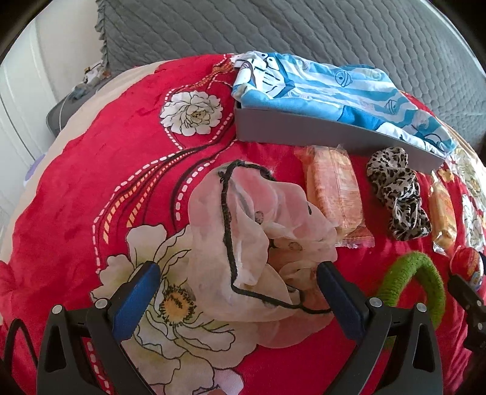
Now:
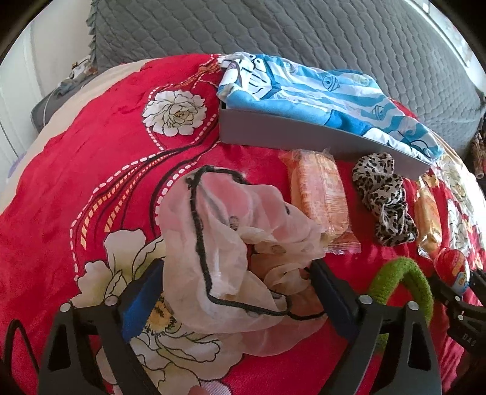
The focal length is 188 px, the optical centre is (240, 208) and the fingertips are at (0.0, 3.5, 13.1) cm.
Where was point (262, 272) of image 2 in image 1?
[278, 266]
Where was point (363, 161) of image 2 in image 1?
[376, 156]
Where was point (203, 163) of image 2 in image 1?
[223, 161]
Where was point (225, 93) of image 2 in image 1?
[239, 93]
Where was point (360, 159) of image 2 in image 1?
[374, 154]
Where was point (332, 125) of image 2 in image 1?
[345, 120]
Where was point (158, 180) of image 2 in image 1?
[177, 178]
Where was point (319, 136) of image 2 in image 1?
[332, 132]
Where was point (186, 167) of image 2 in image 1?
[204, 165]
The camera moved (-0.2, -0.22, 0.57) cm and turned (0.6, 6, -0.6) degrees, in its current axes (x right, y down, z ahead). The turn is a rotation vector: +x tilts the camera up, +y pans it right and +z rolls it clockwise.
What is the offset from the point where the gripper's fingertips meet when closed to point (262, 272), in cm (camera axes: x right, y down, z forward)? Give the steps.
In image 1: (278, 266)
Lens distortion: small
With the camera's turn undone = (278, 266) rotated by (-0.6, -6, 0.6) degrees = (257, 268)
Disparity in x = 257 - 262 = -5 px, too small to triangulate
Depth ~ 9.5 cm
Right of the camera ~ 1.2 cm
Down from the camera ~ 3.4 cm
From the fingertips = (right, down, depth) - fingertips = (1.2, 3.4, 9.5) - (0.0, 3.5, 13.1) = (1.2, -0.1, -3.6) cm
Between the fingers? maybe
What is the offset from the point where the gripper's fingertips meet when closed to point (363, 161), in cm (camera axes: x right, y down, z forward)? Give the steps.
In image 1: (376, 156)
Lens distortion: too large to triangulate
Depth ~ 16.0 cm
Right of the camera ~ 12.7 cm
Down from the camera ~ -4.8 cm
From the fingertips = (right, down, depth) - fingertips = (12.7, -4.8, 16.0) - (0.0, 3.5, 13.1) = (12.7, -8.3, 2.9) cm
Between the fingers? no
